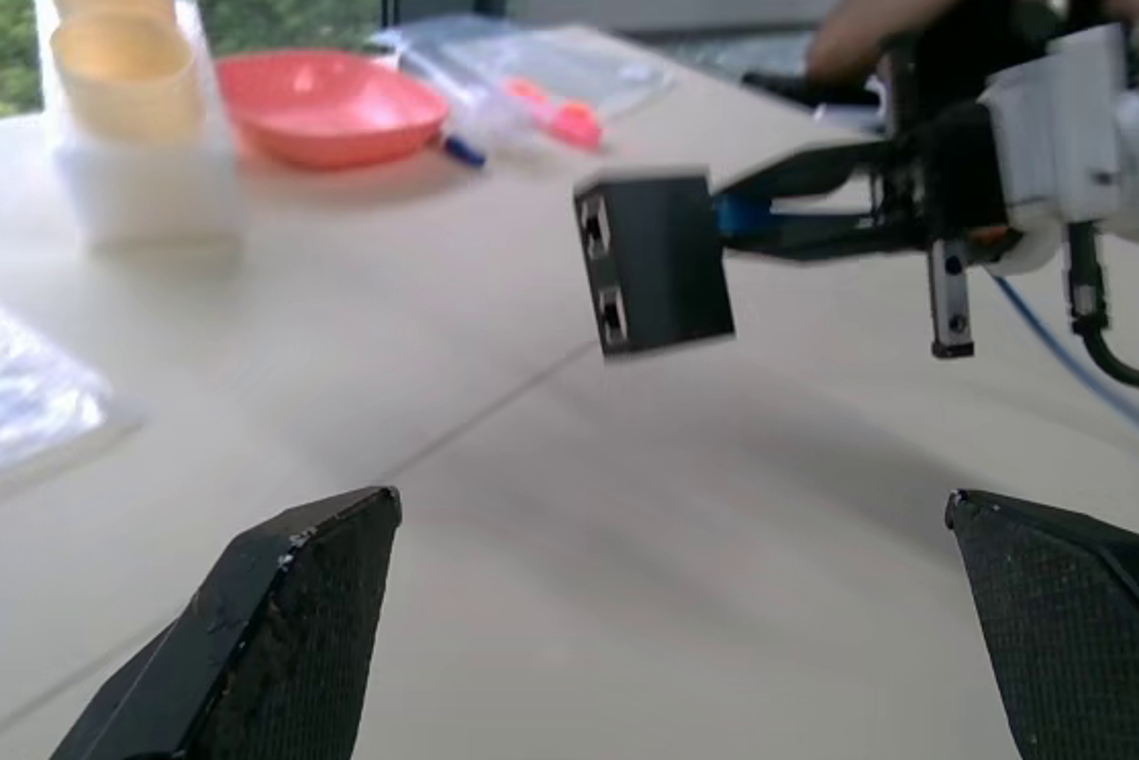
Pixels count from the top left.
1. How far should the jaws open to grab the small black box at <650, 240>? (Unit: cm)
4.6
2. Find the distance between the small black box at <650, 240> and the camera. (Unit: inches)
10.3
